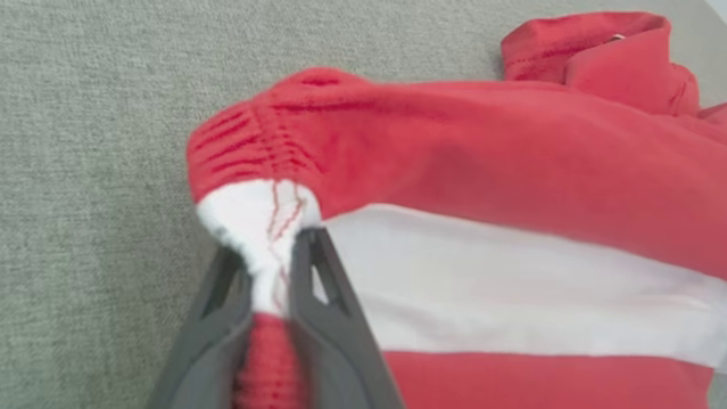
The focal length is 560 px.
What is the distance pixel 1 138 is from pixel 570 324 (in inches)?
6.64

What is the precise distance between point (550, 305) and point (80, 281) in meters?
0.133

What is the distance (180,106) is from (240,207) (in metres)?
0.083

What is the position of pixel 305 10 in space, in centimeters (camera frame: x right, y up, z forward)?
(-2.3, 7.7, 22.0)

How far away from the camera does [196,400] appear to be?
65 mm

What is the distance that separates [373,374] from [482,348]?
0.100 m

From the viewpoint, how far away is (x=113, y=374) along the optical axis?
0.115 m

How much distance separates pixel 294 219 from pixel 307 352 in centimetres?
2.6

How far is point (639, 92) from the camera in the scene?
251mm

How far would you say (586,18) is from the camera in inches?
10.19

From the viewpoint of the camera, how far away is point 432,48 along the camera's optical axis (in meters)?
0.257

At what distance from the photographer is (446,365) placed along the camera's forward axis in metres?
0.156

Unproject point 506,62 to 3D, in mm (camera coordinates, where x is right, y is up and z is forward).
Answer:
(64, 65, 266)

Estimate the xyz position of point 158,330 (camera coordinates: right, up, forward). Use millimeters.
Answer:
(-48, -30, 125)

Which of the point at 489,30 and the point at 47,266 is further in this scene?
the point at 489,30

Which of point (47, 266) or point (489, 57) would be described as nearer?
point (47, 266)

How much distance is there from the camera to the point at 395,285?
150 mm

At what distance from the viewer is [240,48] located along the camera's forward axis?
187mm

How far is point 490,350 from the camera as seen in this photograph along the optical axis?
0.543ft

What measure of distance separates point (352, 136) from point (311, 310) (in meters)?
0.058
